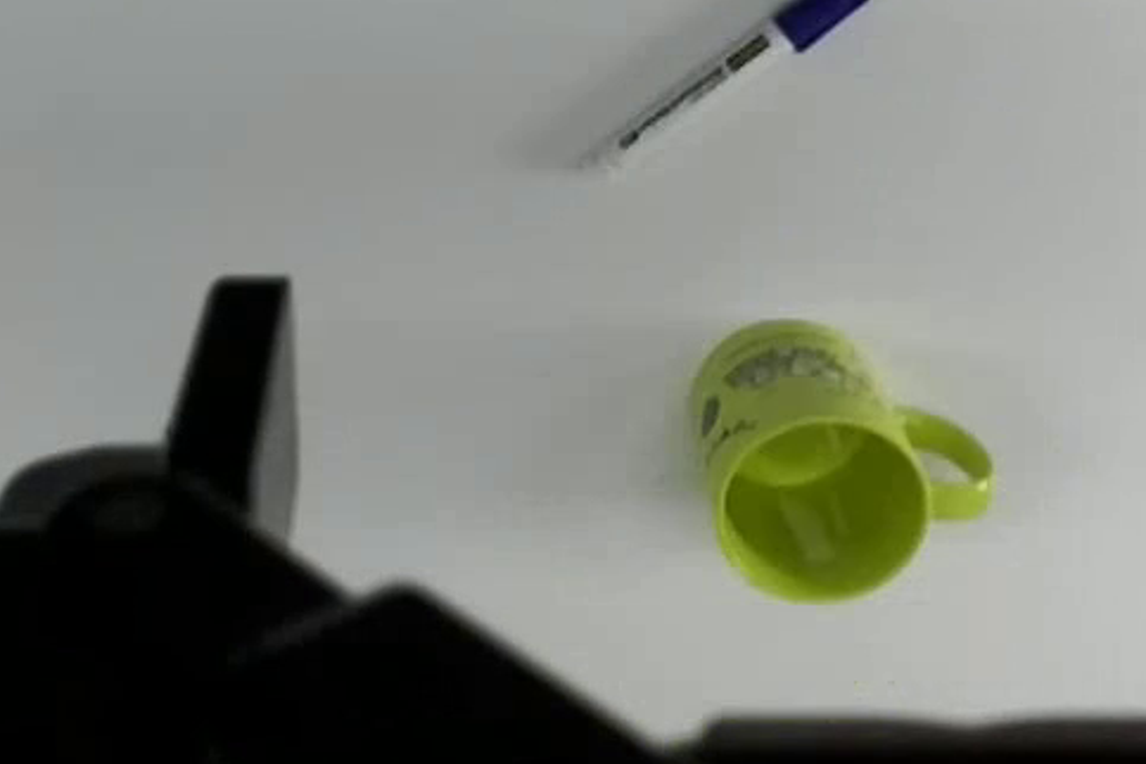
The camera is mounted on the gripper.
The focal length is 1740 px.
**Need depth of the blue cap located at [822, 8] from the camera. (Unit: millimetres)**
Roughly 713 mm

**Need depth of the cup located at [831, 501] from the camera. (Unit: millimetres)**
Roughly 733 mm

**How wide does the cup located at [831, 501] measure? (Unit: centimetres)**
Roughly 11.2 cm

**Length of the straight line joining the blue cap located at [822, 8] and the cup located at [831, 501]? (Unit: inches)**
Roughly 8.2 in

